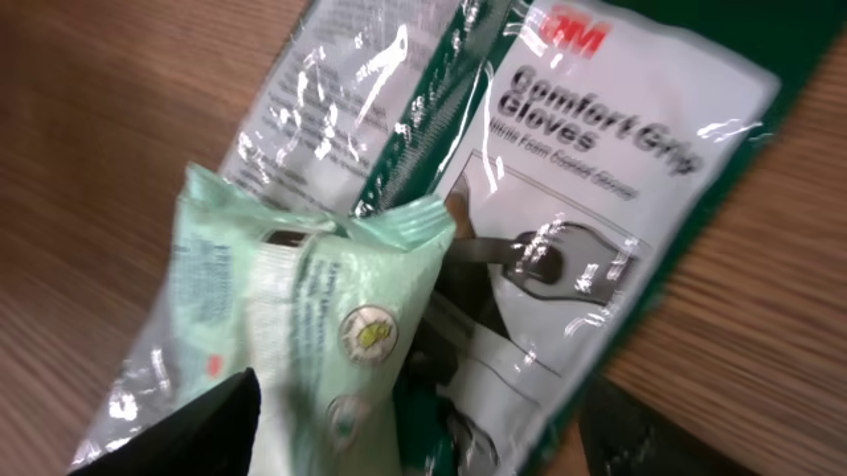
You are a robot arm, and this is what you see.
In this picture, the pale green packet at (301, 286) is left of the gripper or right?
My answer: left.
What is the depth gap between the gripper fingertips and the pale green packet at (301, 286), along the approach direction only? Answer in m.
0.014 m more.
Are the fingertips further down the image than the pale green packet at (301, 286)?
Yes.
